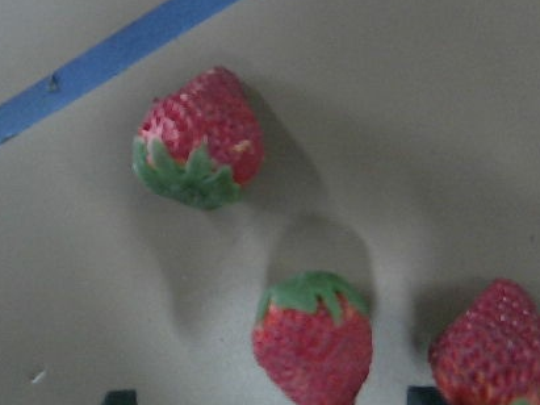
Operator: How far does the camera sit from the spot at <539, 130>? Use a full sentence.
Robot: The spot at <539, 130> lies at roughly 162 millimetres from the camera.
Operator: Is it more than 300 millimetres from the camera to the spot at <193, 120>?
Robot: No.
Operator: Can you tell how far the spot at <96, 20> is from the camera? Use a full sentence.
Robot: Along the camera's viewing axis, the spot at <96, 20> is 168 millimetres out.
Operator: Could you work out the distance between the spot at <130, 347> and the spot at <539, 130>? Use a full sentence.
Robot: Measured in 3D, the distance from the spot at <130, 347> to the spot at <539, 130> is 129 millimetres.
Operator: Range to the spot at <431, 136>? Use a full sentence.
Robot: Along the camera's viewing axis, the spot at <431, 136> is 164 millimetres out.
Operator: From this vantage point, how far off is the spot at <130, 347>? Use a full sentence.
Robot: Seen from the camera, the spot at <130, 347> lies at a depth of 182 millimetres.
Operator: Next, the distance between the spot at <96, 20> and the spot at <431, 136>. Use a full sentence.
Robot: Taking depth into account, the spot at <96, 20> and the spot at <431, 136> are 97 millimetres apart.
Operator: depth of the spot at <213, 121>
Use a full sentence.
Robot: In camera coordinates, the spot at <213, 121> has a depth of 144 millimetres.
